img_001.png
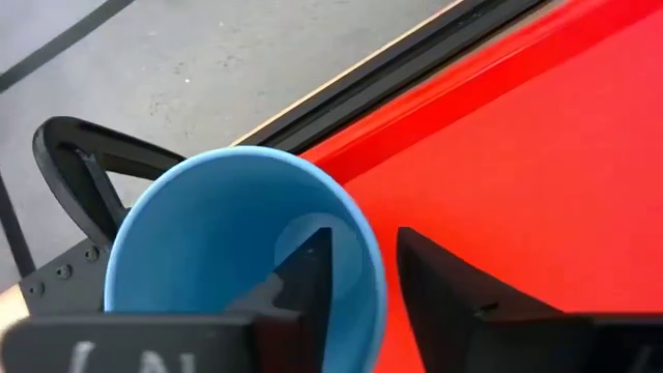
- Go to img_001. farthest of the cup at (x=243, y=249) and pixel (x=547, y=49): Pixel (x=547, y=49).
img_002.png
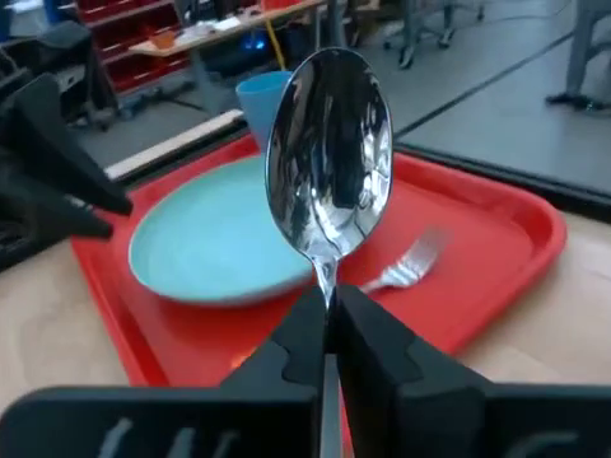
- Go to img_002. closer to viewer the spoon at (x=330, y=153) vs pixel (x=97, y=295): The spoon at (x=330, y=153).
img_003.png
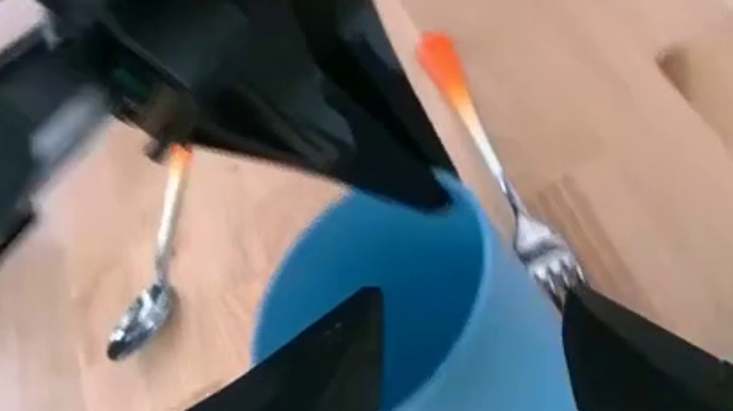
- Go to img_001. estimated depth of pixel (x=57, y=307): 195 millimetres.
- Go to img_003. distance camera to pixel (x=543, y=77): 303 millimetres.
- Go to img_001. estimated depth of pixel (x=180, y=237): 106 millimetres.
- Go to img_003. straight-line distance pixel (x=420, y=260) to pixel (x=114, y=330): 255 millimetres.
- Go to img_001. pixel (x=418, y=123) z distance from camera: 174 millimetres.
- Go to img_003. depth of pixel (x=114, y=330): 364 millimetres.
